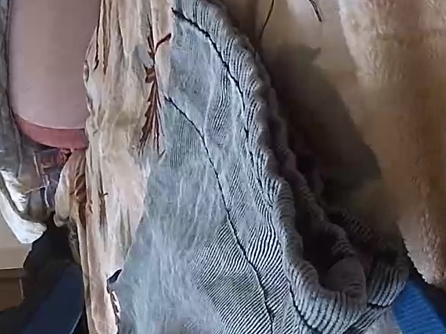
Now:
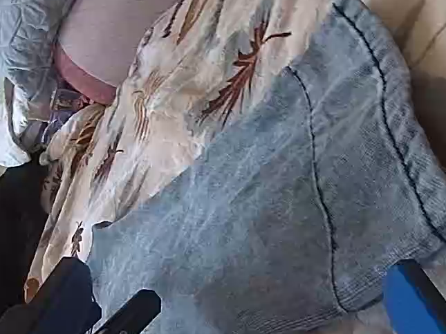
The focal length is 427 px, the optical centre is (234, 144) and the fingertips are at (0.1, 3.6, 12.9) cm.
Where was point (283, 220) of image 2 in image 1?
[221, 277]
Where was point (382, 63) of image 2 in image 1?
[232, 67]
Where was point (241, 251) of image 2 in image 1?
[201, 309]
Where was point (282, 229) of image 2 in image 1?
[223, 289]
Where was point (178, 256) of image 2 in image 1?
[167, 305]
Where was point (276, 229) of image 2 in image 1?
[218, 289]
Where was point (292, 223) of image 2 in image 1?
[229, 282]
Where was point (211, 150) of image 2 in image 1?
[151, 191]
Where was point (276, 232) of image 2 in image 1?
[219, 292]
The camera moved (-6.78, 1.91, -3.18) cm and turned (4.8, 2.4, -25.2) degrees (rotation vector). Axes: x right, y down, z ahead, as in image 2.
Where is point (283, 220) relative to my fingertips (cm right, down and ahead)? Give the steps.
In image 1: (221, 277)
Lens distortion: small
Without the rotation = (221, 277) rotated by (-4.8, -2.4, 25.2) degrees = (138, 294)
Disparity in x = 138 - 283 = -145 px
Pixels from centre = 138 - 234 = -96 px
Depth = (focal length × move right - pixels from centre × move ahead) / disparity = (427 × (-6.78) - (-96) × (-3.18)) / (-145) = (-2895.06 - 305.28) / (-145) = -3200.34 / (-145) = 22.1 cm
Right of the camera = (x - centre x) × depth / focal length = (283 - 234) × 22.1 / 427 = 2.5 cm
Down from the camera = (y - centre y) × depth / focal length = (220 - 144) × 22.1 / 427 = 3.9 cm
Offset = (right, down, depth) - fingertips = (2.5, 3.9, 22.1) - (0.1, 3.6, 12.9) = (2.4, 0.3, 9.2) cm
Between the fingers? no
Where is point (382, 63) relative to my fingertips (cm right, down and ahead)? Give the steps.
In image 1: (232, 67)
Lens distortion: large, but it has little effect on this depth
Without the rotation = (232, 67) rotated by (-4.8, -2.4, 25.2) degrees = (240, 105)
Disparity in x = 240 - 382 = -142 px
Pixels from centre = 240 - 234 = 6 px
Depth = (focal length × move right - pixels from centre × move ahead) / disparity = (427 × (-6.78) - 6 × (-3.18)) / (-142) = (-2895.06 - (-19.08)) / (-142) = -2875.98 / (-142) = 20.3 cm
Right of the camera ≈ 7.5 cm
Down from the camera ≈ -4.1 cm
Offset = (right, down, depth) - fingertips = (7.5, -4.1, 20.3) - (0.1, 3.6, 12.9) = (7.4, -7.7, 7.4) cm
Between the fingers? no
